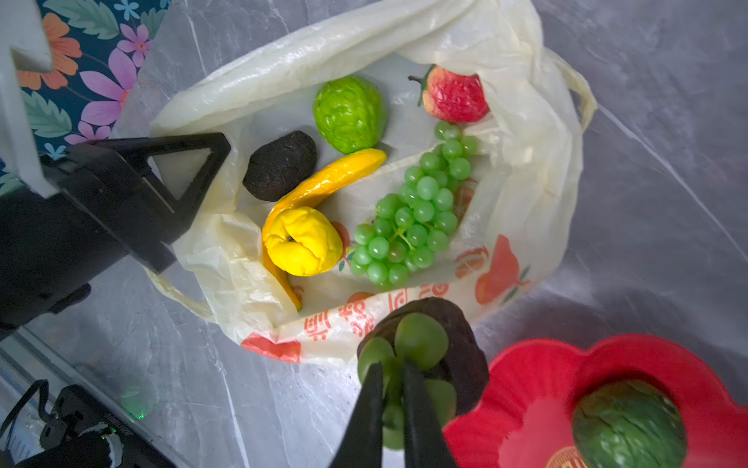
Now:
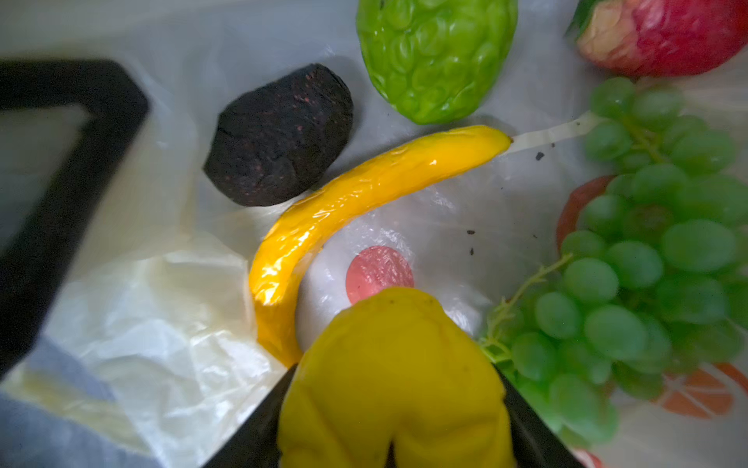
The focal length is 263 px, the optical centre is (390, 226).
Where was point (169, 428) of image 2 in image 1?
[218, 298]
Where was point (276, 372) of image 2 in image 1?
[270, 276]
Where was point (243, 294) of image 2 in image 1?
[257, 245]
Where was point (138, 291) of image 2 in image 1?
[210, 231]
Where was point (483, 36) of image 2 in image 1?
[357, 118]
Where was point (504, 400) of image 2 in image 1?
on the gripper
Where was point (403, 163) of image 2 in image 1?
[335, 173]
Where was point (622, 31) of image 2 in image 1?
[432, 103]
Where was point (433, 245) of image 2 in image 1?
[360, 219]
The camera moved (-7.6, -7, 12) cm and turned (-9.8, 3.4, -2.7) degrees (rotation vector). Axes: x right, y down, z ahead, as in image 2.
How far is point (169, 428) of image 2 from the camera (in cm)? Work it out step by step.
Match in image 1: (218, 298)
Lens distortion: small, but non-square pixels can throw off triangulation
Depth by eye ~ 11.4 cm
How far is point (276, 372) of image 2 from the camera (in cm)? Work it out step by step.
Match in image 1: (270, 276)
Lens distortion: small, but non-square pixels can throw off triangulation
Depth by eye ~ 12.7 cm
